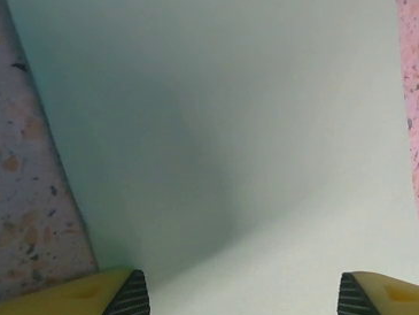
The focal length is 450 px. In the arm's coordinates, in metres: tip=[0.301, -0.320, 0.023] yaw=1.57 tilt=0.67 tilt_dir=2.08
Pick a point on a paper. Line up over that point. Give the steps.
Paper: pixel (213, 82)
Where the gripper would land: (210, 267)
Error right in the image ≈ 0.001 m
Error up in the image ≈ 0.042 m
Image right, in the arm's axes = (cos(yaw), sin(yaw)) = (cos(1.57), sin(1.57)) = (0.001, 1.000)
Image up, in the arm's axes = (-sin(yaw), cos(yaw)) = (-1.000, 0.001)
Move = error right * image right + error up * image up = 0.001 * (0.001, 1.000) + 0.042 * (-1.000, 0.001) = (-0.042, 0.001) m
New position = tip + move = (0.301, -0.320) + (-0.042, 0.001) = (0.259, -0.319) m
Distance to move = sqrt((-0.042)^2 + 0.001^2) = 0.042 m
Already lined up (within 0.02 m)? 0.042 >= 0.02, so no
